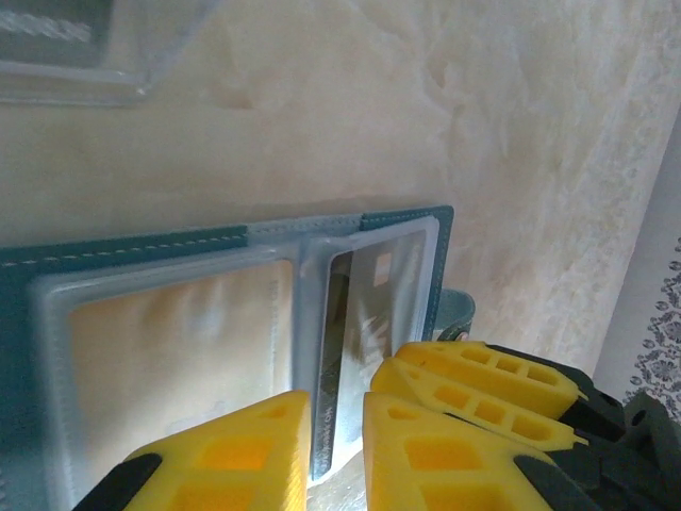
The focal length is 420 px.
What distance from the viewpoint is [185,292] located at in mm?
95

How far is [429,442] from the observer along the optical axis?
71mm

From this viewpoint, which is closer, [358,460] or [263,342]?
[263,342]

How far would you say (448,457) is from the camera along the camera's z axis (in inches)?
2.82

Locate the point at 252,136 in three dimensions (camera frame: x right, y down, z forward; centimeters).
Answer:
(-2.0, -3.1, 10.5)

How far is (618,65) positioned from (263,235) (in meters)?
0.320

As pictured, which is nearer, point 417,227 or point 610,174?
point 417,227

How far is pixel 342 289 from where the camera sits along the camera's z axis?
128mm

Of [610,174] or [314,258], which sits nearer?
[314,258]

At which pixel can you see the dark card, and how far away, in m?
[356,320], 0.138 m

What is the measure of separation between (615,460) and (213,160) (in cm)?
12.7

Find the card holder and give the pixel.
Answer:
(129, 250)

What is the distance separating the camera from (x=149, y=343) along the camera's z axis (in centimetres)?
9.1

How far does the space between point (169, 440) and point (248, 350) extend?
43 millimetres

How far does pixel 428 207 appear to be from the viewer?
0.558ft

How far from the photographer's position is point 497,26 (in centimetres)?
17.2

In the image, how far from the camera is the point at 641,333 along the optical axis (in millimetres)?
606

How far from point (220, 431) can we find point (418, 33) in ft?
0.438

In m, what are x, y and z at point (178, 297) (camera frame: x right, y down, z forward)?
(-0.035, 0.009, 0.093)
